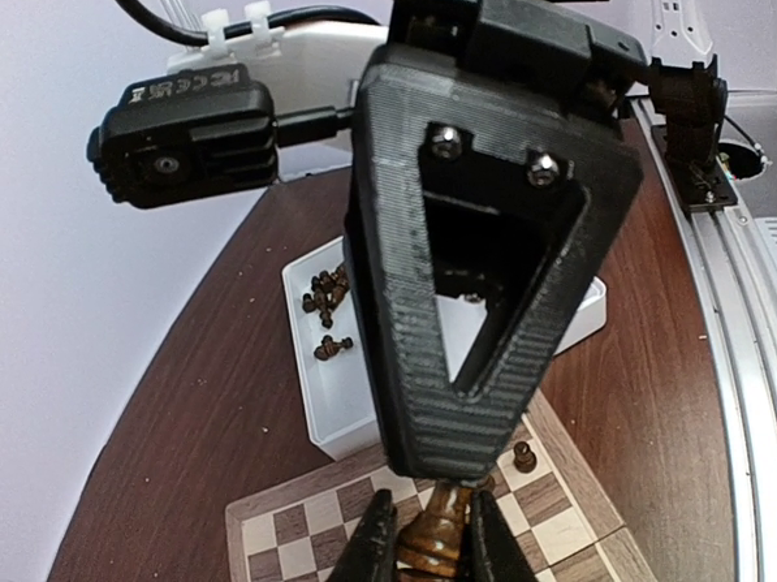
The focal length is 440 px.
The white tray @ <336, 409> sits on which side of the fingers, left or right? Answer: Left.
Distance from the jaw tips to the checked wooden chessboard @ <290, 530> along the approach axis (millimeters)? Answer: 124mm.
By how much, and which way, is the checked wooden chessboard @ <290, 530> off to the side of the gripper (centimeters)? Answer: Left by 11.0cm.
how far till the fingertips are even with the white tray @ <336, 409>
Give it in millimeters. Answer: 246mm.
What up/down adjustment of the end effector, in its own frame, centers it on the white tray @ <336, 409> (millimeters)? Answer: Down by 184mm.
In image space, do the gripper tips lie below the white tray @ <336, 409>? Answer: Yes.
